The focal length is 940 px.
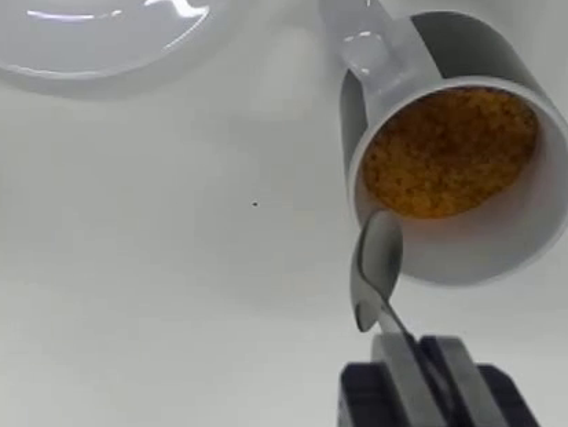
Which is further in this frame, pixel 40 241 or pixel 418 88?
pixel 40 241

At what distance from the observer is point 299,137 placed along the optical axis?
0.464 meters

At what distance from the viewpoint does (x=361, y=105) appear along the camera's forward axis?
386 mm

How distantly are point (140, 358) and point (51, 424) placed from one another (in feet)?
0.247

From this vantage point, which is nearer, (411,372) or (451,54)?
(411,372)

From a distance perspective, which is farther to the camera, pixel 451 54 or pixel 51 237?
pixel 51 237

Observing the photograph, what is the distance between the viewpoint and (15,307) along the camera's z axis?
51.0cm

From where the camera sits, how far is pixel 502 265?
385 mm

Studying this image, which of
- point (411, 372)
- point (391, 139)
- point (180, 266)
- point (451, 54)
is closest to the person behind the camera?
point (411, 372)

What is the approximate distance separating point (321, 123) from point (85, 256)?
0.144 meters

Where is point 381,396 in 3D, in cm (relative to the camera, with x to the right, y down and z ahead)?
(1.5, 2.8, 14.5)

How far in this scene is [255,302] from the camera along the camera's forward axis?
1.666 ft

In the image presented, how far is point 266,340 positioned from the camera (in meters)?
0.519

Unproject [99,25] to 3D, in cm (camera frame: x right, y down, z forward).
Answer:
(-8.4, -8.5, 43.2)

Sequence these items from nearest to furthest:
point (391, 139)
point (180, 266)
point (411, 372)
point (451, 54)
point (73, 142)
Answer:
point (411, 372)
point (451, 54)
point (391, 139)
point (73, 142)
point (180, 266)

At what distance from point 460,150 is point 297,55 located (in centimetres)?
8.8

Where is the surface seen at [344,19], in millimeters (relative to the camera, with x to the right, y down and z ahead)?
(25, -80, 404)

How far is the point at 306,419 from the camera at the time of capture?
0.545 metres

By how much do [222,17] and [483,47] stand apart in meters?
0.120

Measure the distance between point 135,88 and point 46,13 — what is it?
0.053m

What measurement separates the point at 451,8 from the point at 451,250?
11.2 cm

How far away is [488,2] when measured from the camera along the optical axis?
1.428 feet

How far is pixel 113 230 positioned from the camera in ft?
1.603
